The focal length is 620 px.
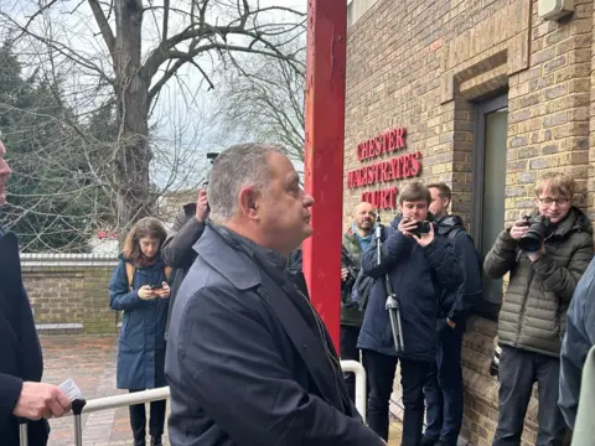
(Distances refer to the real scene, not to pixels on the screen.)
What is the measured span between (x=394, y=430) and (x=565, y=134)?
2980 millimetres

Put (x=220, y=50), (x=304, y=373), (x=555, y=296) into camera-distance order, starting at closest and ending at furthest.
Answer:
(x=304, y=373), (x=555, y=296), (x=220, y=50)

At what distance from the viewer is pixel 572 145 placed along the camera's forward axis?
12.1 feet

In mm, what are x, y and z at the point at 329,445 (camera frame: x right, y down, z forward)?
(83, 583, 1630)

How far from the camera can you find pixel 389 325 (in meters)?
4.30

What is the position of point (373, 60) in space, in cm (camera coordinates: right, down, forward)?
(90, -192, 730)

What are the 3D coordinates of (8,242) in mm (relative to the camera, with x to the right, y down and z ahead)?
(-1052, 70, 2318)

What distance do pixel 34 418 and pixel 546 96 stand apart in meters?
3.42

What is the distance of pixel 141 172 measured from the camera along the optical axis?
12.5 metres

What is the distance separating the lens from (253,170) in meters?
1.87

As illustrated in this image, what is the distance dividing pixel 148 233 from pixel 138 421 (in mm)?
1425

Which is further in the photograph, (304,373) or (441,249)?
(441,249)

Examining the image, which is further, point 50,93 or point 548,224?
point 50,93

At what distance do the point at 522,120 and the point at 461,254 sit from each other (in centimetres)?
107

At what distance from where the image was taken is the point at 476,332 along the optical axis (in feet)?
16.4

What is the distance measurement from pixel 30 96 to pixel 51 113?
0.73m

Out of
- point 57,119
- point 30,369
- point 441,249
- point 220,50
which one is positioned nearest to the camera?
point 30,369

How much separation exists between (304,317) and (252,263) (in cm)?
22

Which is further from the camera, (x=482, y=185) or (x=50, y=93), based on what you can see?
(x=50, y=93)

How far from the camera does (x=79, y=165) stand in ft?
42.2

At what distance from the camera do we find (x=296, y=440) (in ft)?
5.18

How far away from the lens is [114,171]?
12127 mm

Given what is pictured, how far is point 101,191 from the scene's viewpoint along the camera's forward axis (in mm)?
12647
